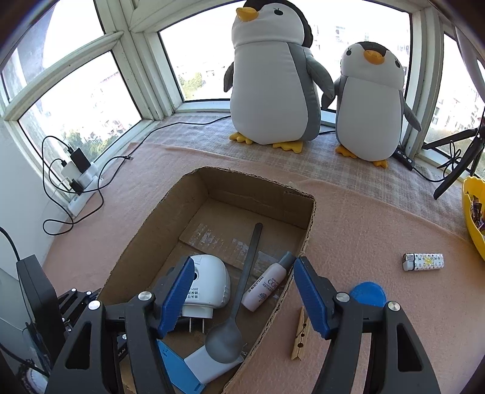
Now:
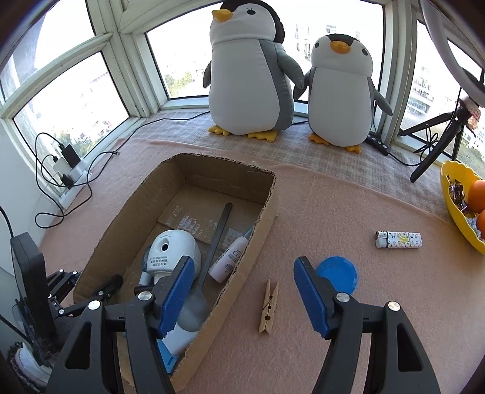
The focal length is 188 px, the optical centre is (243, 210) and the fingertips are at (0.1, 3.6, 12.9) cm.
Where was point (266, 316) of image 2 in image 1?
[299, 344]
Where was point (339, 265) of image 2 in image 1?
[370, 290]
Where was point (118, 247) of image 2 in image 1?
[137, 268]
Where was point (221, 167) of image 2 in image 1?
[252, 185]
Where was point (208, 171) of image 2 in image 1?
[236, 187]
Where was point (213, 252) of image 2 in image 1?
[246, 279]
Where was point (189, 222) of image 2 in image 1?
[215, 243]
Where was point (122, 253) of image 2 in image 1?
[141, 274]
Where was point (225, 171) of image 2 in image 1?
[257, 189]
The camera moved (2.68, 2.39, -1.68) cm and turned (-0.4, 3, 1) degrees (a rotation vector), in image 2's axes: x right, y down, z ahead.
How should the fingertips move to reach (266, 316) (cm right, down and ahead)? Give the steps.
Same point in image 1: (299, 344)
Lens distortion: too large to triangulate
Estimated depth ≈ 16.7 cm
Right of the camera ≈ 2.3 cm
Down from the camera ≈ 10.7 cm
Offset = (right, down, depth) - fingertips = (2.3, 10.7, 16.7) - (0.1, 3.6, 12.9) = (2.2, 7.1, 3.8) cm
Between the fingers? no
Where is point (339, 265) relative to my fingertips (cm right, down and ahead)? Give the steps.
Same point in image 1: (370, 290)
Lens distortion: too large to triangulate
Estimated depth ≈ 17.8 cm
Right of the camera ≈ 10.4 cm
Down from the camera ≈ 5.9 cm
Offset = (right, down, depth) - fingertips = (10.4, 5.9, 17.8) - (0.1, 3.6, 12.9) = (10.3, 2.3, 4.9) cm
Between the fingers? no
